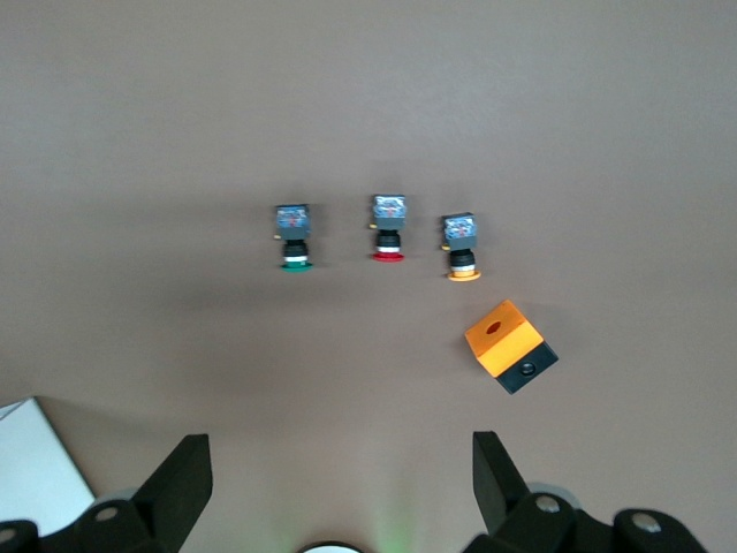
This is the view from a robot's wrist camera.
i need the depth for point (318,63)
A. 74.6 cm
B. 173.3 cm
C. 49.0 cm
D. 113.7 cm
C.
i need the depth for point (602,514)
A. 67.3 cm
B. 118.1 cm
A.
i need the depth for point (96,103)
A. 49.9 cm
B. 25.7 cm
A.
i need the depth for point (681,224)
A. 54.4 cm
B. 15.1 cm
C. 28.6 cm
A.
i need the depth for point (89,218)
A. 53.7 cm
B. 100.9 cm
A.
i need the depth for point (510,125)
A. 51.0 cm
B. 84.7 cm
A.
